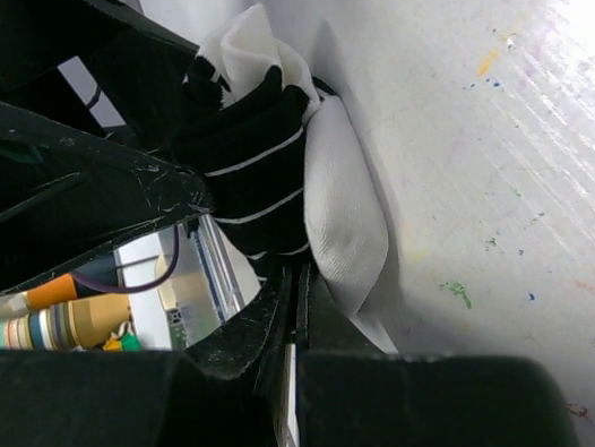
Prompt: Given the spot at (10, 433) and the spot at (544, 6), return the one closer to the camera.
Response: the spot at (10, 433)

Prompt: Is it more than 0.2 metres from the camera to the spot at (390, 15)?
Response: nope

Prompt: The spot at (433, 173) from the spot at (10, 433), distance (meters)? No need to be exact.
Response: about 0.09 metres

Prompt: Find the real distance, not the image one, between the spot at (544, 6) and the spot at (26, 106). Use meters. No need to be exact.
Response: about 0.19 metres

